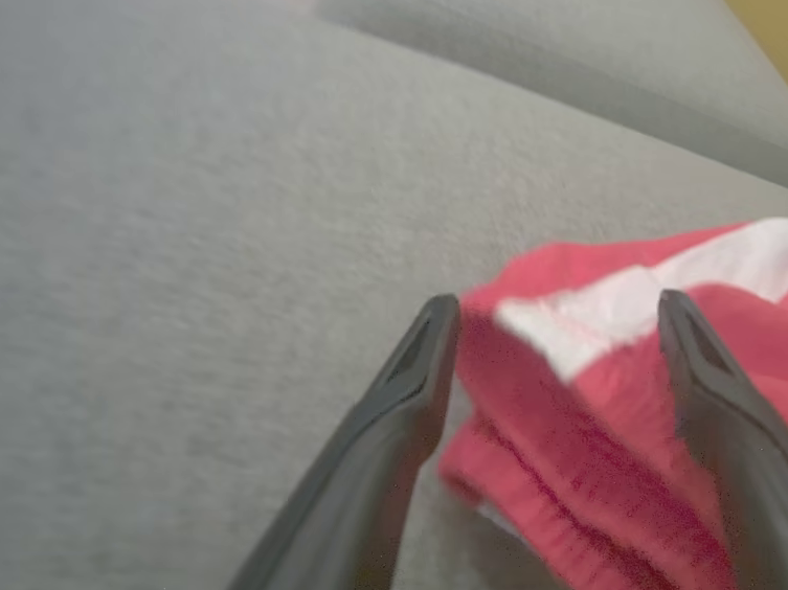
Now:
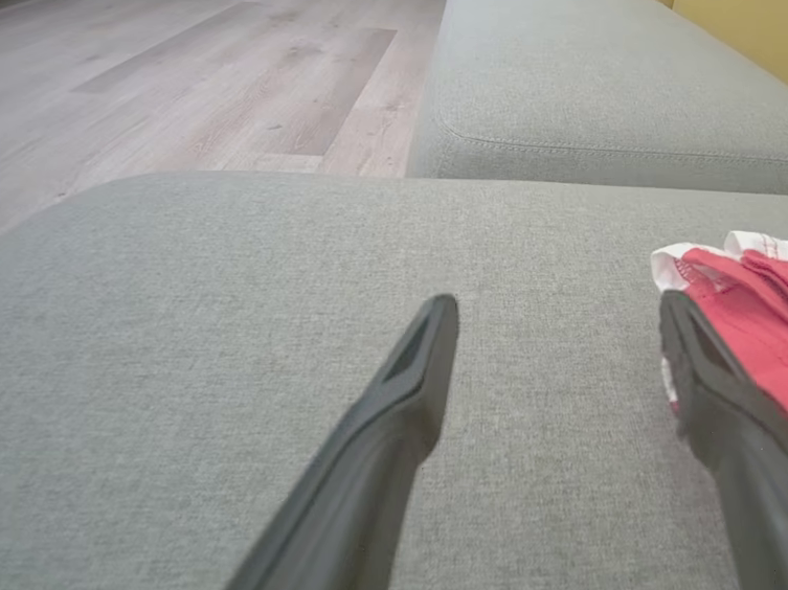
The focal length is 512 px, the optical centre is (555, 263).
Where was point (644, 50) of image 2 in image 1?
out of view
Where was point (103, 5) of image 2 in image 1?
out of view
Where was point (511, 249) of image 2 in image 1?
[465, 172]
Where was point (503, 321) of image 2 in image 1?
[447, 288]
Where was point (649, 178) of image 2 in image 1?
[613, 111]
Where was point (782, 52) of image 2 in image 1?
[762, 13]
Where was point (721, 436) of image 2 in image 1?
on the gripper
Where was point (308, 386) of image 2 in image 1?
[97, 354]
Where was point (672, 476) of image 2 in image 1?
hidden
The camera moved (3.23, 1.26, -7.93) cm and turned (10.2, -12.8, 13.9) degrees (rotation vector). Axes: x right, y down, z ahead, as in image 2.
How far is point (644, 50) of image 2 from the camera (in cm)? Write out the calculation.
In image 1: out of view, so can't triangulate
Depth: about 74.3 cm
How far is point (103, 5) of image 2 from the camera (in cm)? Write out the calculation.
In image 1: out of view, so can't triangulate
Depth: about 199.3 cm
